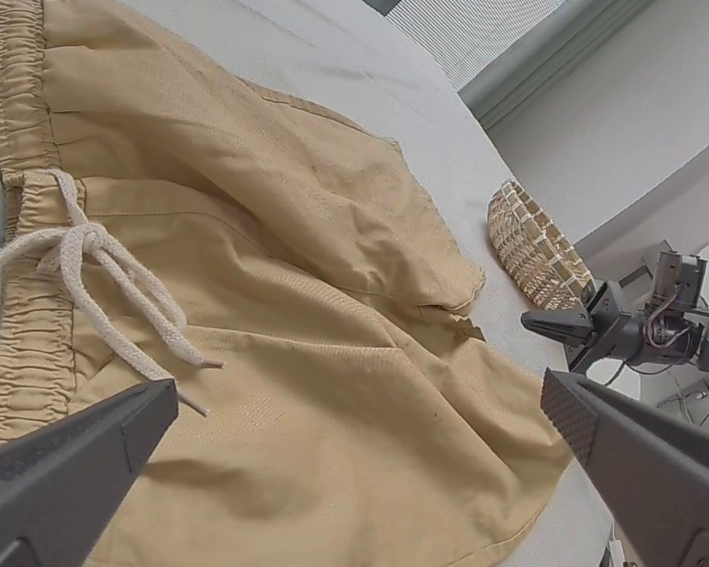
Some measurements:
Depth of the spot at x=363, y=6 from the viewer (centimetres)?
About 100.5 cm.
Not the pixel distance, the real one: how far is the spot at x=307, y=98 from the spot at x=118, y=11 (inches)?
10.1 in or so.
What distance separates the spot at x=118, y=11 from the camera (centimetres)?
Estimated at 16.4 cm.
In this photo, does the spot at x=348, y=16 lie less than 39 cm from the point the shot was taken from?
nope
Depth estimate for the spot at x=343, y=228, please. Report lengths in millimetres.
Roughly 248 mm.
